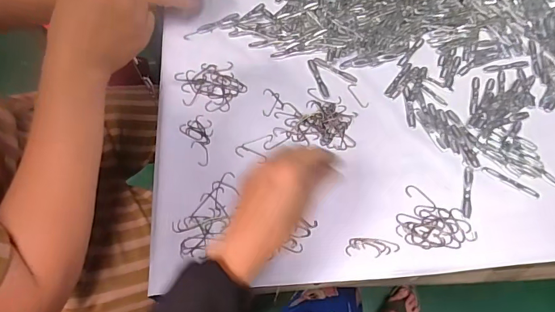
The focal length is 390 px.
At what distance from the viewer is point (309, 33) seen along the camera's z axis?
58.3 centimetres

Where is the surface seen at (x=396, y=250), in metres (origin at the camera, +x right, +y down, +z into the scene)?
(0.134, 0.106, 0.442)

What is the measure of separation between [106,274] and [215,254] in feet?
0.740

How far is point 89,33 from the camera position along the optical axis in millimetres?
340

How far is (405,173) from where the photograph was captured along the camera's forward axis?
1.609 feet

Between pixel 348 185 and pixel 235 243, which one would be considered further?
pixel 348 185

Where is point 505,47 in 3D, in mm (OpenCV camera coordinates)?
(339, -160, 582)

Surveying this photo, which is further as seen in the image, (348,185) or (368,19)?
(368,19)

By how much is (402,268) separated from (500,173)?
177 millimetres

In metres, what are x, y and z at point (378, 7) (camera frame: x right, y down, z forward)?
(0.156, -0.229, 0.606)

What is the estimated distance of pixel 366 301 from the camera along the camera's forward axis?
3.748 ft

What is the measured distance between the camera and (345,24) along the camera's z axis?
590mm

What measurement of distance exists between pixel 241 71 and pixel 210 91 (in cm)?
5.3

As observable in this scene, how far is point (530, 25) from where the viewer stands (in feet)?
1.974

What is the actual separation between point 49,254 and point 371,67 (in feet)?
1.479

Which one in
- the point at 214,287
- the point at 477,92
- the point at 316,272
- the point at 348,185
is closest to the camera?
the point at 214,287

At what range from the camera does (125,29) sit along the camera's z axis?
361mm

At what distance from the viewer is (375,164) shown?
1.620 ft

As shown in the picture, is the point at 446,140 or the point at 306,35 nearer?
the point at 446,140

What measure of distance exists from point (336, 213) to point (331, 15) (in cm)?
31.1

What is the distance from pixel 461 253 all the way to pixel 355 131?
0.626ft

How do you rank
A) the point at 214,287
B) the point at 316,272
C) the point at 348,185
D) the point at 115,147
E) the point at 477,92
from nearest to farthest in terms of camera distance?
1. the point at 214,287
2. the point at 316,272
3. the point at 348,185
4. the point at 477,92
5. the point at 115,147

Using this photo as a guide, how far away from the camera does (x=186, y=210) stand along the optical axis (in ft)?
1.503
